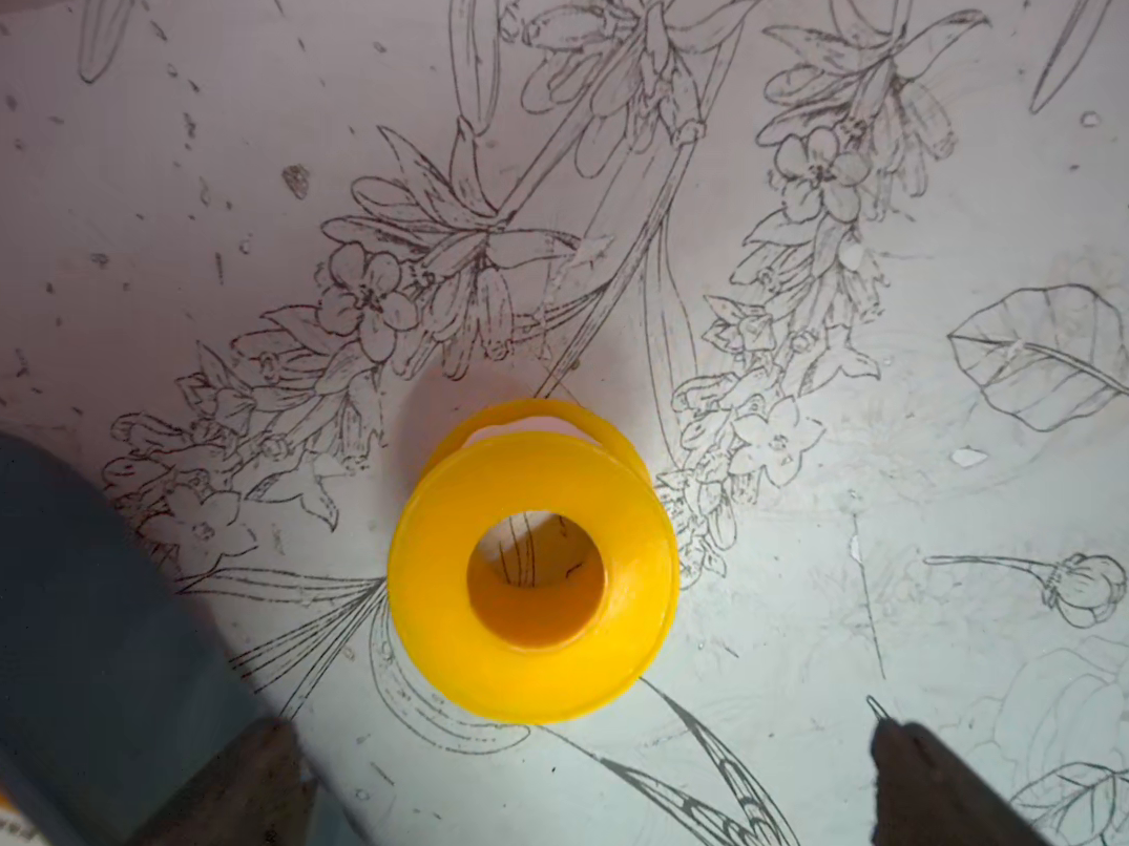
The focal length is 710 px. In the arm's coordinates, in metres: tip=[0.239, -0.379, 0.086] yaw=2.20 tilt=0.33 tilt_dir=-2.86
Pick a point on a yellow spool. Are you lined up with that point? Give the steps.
Yellow spool: pixel (532, 650)
Going straight down, the gripper lands at: (563, 544)
Offset right in the picture ≈ -0.008 m
Offset up in the picture ≈ -0.010 m
Picture right, in the arm's axes = (cos(yaw), sin(yaw)) = (cos(2.20), sin(2.20)) = (-0.589, 0.808)
Picture up, in the arm's axes = (-sin(yaw), cos(yaw)) = (-0.808, -0.589)
Move = offset right × picture right + offset up × picture up = -0.008 × (-0.589, 0.808) + (-0.010) × (-0.808, -0.589) = (0.013, -0.001) m
Target = tip + move = (0.239, -0.379) + (0.013, -0.001) = (0.252, -0.380) m
Distance to move = √(0.013² + (-0.001)²) = 0.013 m
Lined up (within 0.02 m)? 0.013 < 0.02, so yes
